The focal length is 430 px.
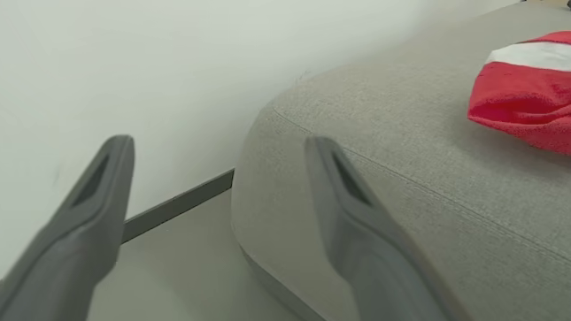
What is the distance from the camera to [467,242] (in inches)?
16.35

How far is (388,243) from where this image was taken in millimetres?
71

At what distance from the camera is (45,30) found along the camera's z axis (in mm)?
513

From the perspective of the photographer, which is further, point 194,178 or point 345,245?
point 194,178

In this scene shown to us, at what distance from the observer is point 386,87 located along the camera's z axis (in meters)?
0.564

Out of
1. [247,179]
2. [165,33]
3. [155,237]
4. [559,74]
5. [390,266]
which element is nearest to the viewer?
[390,266]

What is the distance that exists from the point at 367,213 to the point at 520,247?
0.371 m

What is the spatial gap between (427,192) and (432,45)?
36.6 cm

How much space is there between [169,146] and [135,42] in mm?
213

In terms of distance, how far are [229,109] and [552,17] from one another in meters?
0.682

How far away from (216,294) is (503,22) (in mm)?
732

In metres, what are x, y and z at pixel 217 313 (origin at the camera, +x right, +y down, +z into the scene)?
(-0.109, 0.241, 0.694)

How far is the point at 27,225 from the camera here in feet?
2.032

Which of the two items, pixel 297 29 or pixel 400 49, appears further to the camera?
pixel 297 29

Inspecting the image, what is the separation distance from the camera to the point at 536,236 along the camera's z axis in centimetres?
39.2

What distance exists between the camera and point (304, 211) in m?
0.524

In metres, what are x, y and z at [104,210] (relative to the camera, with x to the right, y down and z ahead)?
(-0.034, 0.009, 0.079)

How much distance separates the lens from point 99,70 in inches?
23.39

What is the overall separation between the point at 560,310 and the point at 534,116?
0.543ft

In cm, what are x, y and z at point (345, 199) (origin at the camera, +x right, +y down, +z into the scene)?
(1.1, 0.7, 8.1)

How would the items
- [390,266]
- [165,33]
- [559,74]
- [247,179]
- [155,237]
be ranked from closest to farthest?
[390,266] → [559,74] → [247,179] → [165,33] → [155,237]

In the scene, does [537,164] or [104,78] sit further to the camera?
[104,78]

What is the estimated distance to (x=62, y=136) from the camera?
598 millimetres
